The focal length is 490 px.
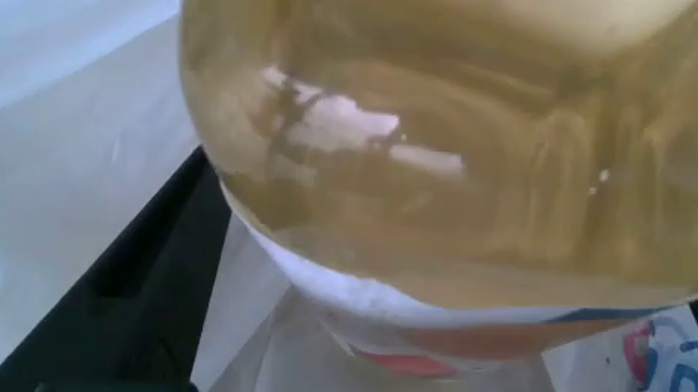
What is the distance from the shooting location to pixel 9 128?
0.202 m

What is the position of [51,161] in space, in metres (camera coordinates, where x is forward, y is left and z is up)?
(0.196, 0.112, 0.014)

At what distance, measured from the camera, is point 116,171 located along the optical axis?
193mm

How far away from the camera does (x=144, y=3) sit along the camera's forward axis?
8.78 inches

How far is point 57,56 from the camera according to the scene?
214 millimetres

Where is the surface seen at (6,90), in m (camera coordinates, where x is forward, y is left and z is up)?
(0.209, 0.138, 0.043)

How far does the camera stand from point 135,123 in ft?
0.652

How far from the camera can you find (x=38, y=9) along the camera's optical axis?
224 mm

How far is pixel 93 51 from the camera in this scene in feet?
0.703

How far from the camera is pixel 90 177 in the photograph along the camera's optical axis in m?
0.192

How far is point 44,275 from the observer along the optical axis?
179mm

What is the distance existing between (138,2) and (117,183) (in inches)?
3.49

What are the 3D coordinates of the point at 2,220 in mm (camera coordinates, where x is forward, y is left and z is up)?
(188, 123, -8)
